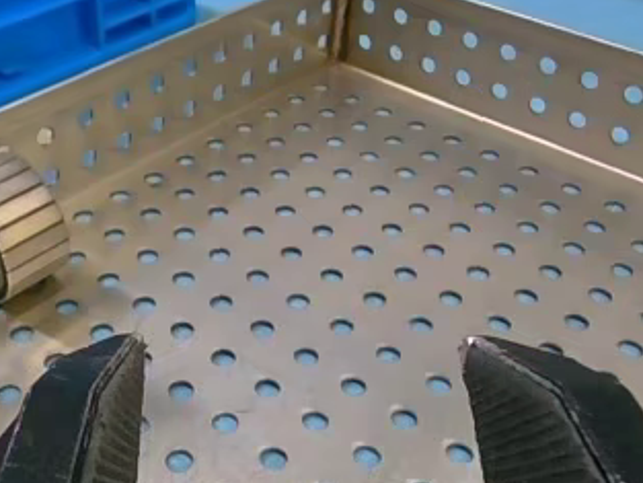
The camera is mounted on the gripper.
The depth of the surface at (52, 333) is 8.2 inches.
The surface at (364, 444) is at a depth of 7.4 inches.
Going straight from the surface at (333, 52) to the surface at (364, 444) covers 7.4 inches.
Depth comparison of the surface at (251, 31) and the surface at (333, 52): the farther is the surface at (333, 52).
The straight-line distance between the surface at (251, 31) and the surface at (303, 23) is 1.2 inches.
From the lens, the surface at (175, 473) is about 6.9 inches away.
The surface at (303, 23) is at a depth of 12.1 inches.
